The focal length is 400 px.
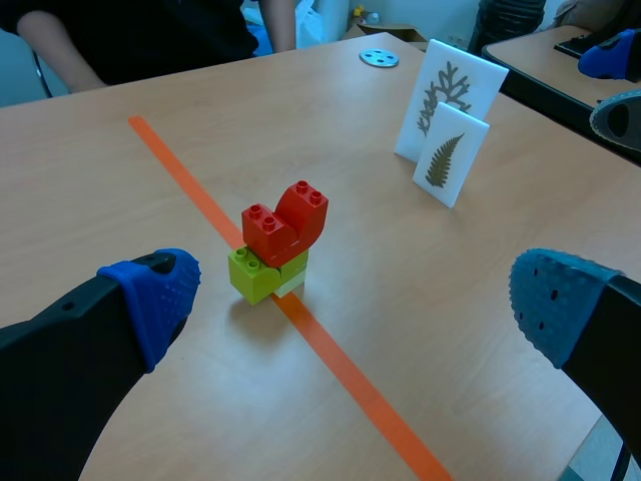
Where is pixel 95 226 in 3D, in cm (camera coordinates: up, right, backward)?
(2.1, -22.5, -38.6)

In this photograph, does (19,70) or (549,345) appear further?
(19,70)

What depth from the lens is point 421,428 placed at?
0.298 m

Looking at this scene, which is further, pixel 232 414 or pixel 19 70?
pixel 19 70

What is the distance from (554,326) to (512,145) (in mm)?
570

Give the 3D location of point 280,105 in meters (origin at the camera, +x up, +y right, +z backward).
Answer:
(0.209, -0.063, -0.574)

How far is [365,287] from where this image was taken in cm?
38.0

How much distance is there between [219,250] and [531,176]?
0.427 meters

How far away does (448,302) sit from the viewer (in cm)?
38.1

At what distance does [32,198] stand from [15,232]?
48 mm

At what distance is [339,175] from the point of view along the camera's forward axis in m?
0.486

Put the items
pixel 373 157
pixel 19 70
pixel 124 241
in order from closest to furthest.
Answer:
pixel 124 241 → pixel 373 157 → pixel 19 70

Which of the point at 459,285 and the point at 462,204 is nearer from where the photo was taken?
the point at 459,285

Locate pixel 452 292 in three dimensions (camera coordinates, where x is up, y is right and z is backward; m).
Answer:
(-0.043, 0.127, -0.389)

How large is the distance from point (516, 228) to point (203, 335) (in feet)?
1.202

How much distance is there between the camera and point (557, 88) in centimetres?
74.2

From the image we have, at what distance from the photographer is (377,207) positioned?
0.456 meters

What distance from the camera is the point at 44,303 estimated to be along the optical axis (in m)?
0.327

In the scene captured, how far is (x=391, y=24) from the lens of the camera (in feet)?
7.862

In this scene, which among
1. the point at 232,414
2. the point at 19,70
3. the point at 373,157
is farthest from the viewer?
the point at 19,70

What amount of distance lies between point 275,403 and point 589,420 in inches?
10.06

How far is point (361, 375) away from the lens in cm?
32.0

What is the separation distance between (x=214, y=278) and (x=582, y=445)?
0.334 metres
